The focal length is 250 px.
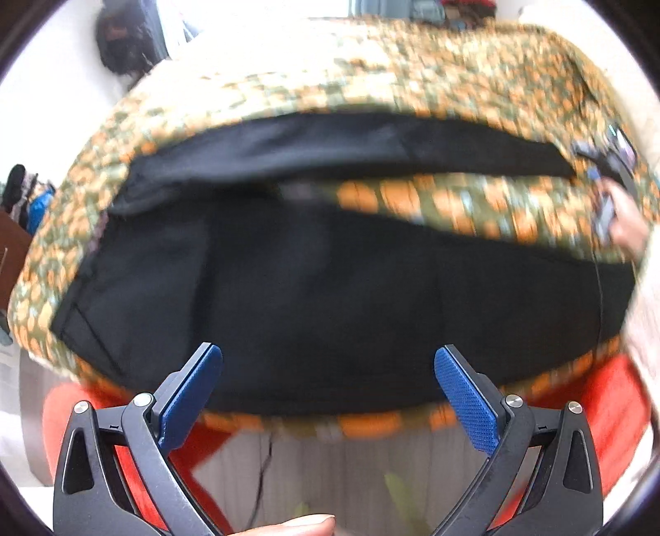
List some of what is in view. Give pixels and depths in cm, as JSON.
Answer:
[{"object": "pants", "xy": [330, 297], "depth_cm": 21.0}]

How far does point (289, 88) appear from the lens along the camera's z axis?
388mm

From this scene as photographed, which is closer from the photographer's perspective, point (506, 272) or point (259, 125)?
point (506, 272)

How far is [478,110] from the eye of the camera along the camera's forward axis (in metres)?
0.393

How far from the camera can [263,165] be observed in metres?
0.259

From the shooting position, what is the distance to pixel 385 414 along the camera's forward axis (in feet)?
0.569

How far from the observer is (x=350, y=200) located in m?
0.259

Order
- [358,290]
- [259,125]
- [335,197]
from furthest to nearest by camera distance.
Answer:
1. [259,125]
2. [335,197]
3. [358,290]

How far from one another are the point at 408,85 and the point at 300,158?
37.3 centimetres

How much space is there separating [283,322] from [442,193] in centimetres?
23.3

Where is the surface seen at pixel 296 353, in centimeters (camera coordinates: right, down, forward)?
(-2.3, 6.3, 18.9)

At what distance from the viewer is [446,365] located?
97 millimetres

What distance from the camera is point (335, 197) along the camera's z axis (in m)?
0.260

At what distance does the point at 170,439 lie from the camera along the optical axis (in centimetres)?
5.6

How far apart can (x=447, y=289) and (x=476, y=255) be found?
0.059 m

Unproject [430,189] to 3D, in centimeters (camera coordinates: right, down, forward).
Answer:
(12.6, -10.0, 27.3)

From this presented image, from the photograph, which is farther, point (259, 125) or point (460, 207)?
point (259, 125)

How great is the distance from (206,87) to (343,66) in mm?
335
